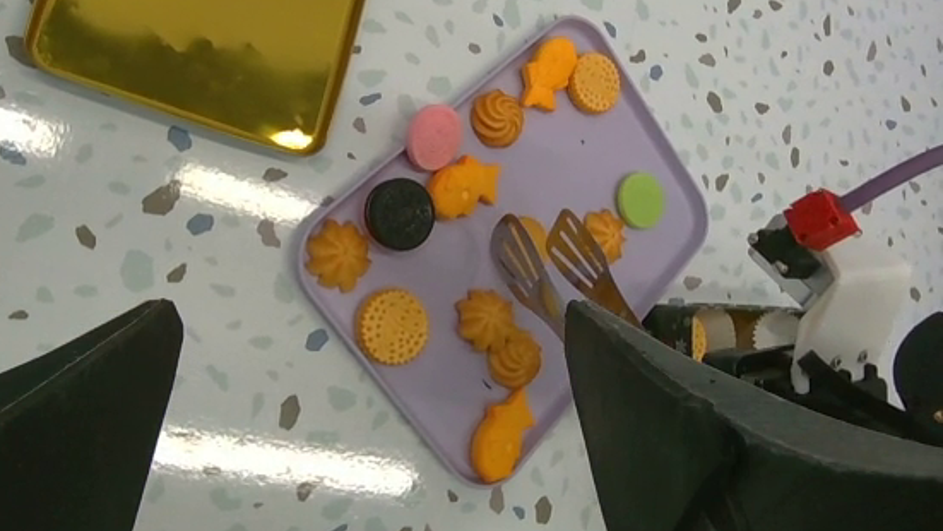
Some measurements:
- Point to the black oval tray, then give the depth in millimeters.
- I can't find the black oval tray in this picture.
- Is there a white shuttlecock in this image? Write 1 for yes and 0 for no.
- 0
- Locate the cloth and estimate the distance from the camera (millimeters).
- This photo doesn't show any cloth.
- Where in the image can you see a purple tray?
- (x=438, y=280)
